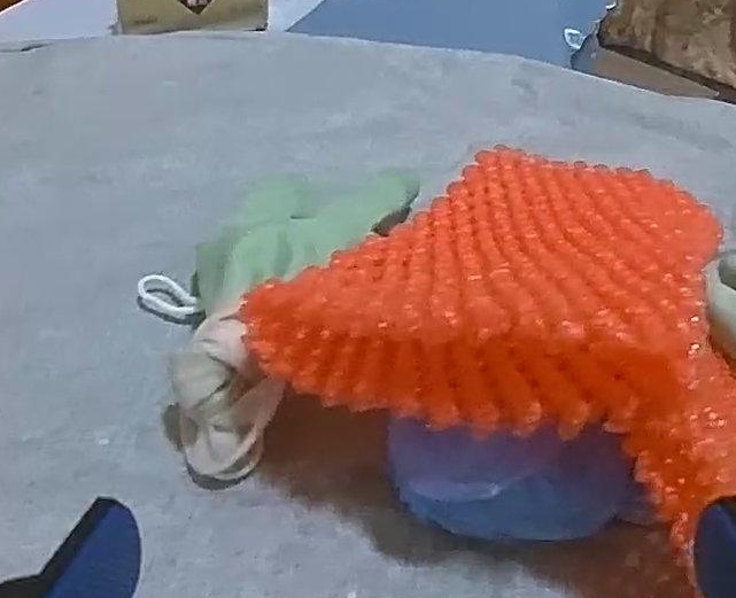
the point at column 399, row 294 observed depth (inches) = 6.3
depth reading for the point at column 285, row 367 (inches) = 6.4
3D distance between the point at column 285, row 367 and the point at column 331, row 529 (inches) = 2.0
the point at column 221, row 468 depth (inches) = 7.6
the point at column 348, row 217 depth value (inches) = 9.9
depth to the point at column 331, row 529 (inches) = 7.3
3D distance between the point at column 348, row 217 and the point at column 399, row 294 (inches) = 3.7
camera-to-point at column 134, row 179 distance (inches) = 13.1
